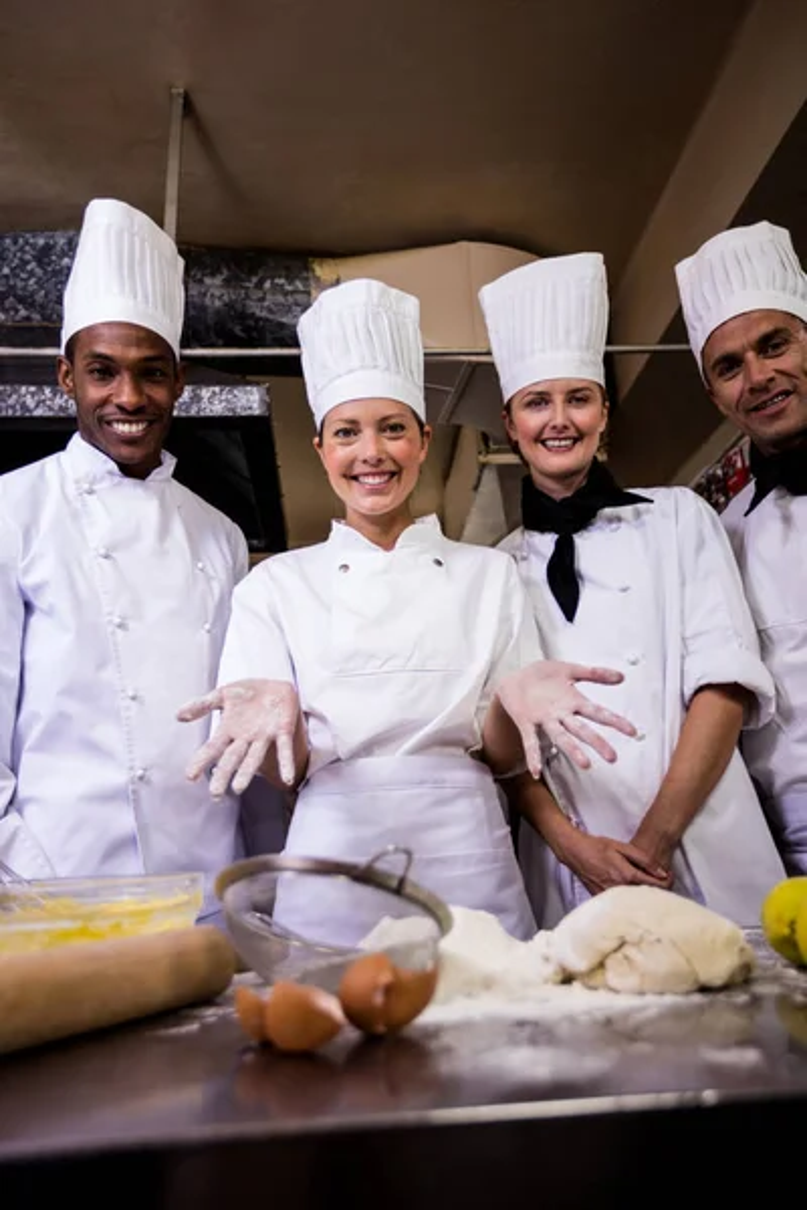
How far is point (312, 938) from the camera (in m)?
0.733
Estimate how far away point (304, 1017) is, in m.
0.583
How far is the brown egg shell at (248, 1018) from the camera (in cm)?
60.9
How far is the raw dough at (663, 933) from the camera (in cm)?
80.3
